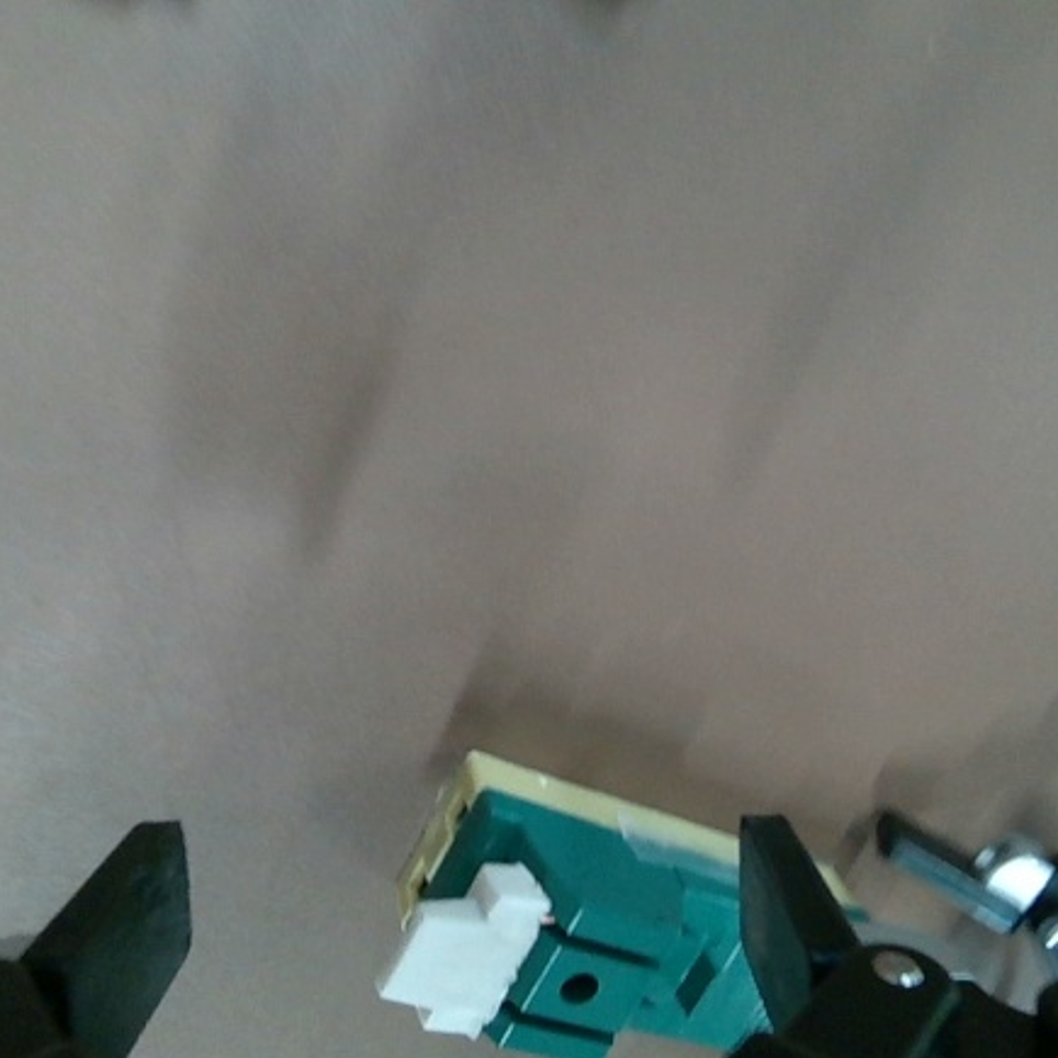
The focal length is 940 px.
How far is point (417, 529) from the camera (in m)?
0.213
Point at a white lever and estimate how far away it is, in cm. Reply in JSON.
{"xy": [460, 959], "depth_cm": 19.0}
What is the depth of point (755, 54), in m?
0.196
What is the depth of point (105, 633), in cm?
20.5
